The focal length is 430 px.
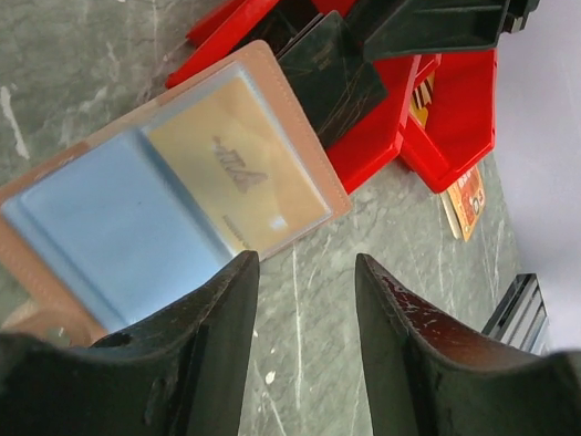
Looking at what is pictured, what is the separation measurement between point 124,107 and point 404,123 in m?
0.159

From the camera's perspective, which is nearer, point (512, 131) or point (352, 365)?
point (352, 365)

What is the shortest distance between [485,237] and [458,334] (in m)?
0.522

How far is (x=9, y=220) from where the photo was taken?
175mm

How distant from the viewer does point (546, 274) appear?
68.0 cm

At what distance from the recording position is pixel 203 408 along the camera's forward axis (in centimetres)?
7.7

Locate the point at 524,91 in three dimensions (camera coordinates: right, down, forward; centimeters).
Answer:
(34.4, -18.6, 61.4)

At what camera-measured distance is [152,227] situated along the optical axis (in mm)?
206

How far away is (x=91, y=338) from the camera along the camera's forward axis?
188 millimetres

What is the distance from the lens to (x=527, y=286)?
658mm

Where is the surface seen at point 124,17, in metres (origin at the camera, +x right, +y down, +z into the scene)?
(-0.087, -0.105, 0.226)

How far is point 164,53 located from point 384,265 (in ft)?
0.784

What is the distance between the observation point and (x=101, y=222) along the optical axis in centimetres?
19.1

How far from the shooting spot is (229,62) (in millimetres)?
197

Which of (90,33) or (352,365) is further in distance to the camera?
(352,365)

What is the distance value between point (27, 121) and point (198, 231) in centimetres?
8.9

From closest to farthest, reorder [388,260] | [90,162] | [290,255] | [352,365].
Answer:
[90,162]
[290,255]
[352,365]
[388,260]

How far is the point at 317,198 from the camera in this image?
8.97 inches

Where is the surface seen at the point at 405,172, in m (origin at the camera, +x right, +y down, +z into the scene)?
(0.113, -0.045, 0.420)

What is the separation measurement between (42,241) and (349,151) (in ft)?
0.570

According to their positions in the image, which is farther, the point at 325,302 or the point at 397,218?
the point at 397,218

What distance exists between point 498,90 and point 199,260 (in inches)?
23.29

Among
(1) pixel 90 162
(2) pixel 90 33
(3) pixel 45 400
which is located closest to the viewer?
(3) pixel 45 400
